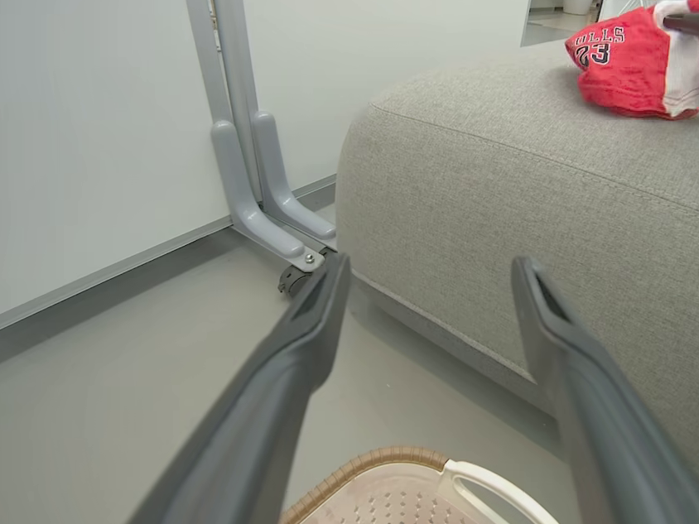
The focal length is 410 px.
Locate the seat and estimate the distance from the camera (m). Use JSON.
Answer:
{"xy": [634, 209], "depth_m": 0.273}

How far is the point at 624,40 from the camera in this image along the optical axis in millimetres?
321

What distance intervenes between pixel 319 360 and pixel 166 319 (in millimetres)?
611

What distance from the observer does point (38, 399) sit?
1.769 feet

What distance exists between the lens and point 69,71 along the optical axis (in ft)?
1.608

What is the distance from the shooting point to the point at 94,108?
523 millimetres

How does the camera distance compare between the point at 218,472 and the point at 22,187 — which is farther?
the point at 22,187

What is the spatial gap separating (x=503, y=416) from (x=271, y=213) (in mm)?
501

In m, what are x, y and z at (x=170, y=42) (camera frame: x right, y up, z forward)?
(-0.230, 0.284, 0.547)

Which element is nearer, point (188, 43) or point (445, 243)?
point (445, 243)

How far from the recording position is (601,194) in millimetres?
287

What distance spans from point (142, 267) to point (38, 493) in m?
0.362

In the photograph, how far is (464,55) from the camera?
0.987 meters

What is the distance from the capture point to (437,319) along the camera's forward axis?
1.485ft

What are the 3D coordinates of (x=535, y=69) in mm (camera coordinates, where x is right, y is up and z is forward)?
(211, 222, 427)

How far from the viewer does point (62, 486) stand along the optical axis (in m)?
0.455

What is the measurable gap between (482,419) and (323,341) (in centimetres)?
46.1

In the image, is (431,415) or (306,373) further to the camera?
(431,415)
